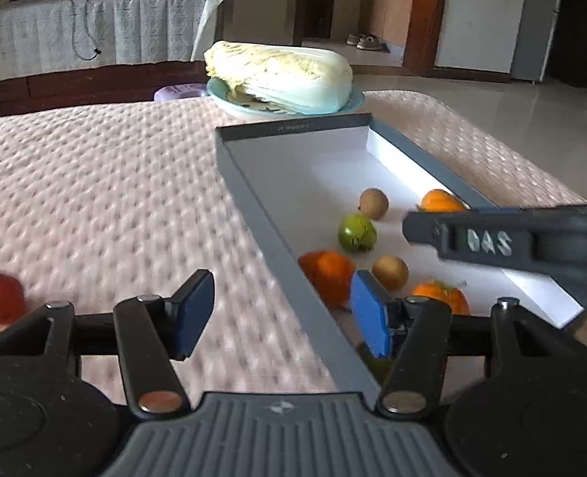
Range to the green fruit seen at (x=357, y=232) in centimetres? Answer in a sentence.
Relative to the camera, the green fruit seen at (x=357, y=232) sits at a depth of 29.0 cm.
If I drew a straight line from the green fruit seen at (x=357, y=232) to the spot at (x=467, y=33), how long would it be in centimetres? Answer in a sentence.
The green fruit seen at (x=357, y=232) and the spot at (x=467, y=33) sit about 284.1 cm from each other.
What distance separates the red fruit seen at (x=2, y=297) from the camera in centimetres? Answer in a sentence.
From where the picture was taken, the red fruit seen at (x=2, y=297) is about 20.4 cm away.
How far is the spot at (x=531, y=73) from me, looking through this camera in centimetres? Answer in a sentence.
The spot at (x=531, y=73) lies at roughly 290.5 cm from the camera.
